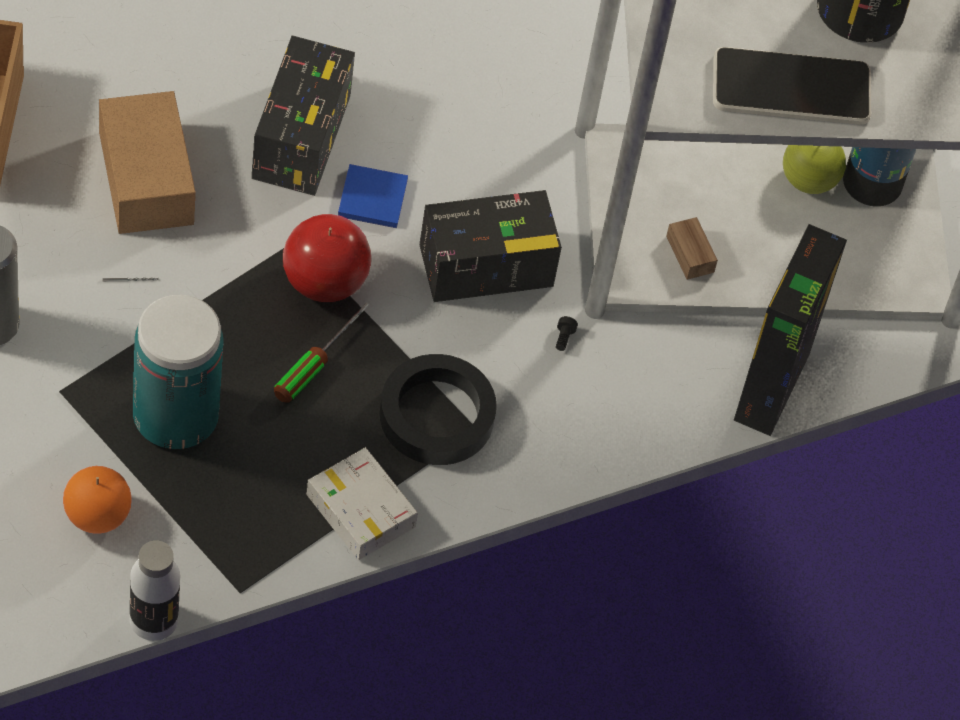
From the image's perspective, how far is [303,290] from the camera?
3.237 m

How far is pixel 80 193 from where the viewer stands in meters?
3.317

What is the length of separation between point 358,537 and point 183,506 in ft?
0.544

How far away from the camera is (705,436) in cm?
323.6

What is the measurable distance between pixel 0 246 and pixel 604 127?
2.103 feet

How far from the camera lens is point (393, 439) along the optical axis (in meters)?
3.186

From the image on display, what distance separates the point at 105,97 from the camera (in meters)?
3.381

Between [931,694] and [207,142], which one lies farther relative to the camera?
[931,694]

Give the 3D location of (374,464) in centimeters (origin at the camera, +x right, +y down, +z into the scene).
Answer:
(-9.7, 9.6, 315.0)

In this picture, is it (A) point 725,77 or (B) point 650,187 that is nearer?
(A) point 725,77

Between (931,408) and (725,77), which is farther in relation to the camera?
(931,408)

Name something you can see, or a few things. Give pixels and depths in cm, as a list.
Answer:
- jar (177,372): 305.9 cm
- tile (373,196): 333.7 cm

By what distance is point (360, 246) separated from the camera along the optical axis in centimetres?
323.1

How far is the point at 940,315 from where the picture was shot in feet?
10.917

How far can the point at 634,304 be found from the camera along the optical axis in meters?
3.294

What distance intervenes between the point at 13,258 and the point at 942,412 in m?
1.487

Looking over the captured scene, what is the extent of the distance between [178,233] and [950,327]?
750 millimetres

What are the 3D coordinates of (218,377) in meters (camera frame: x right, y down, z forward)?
(-0.236, 0.016, 3.108)
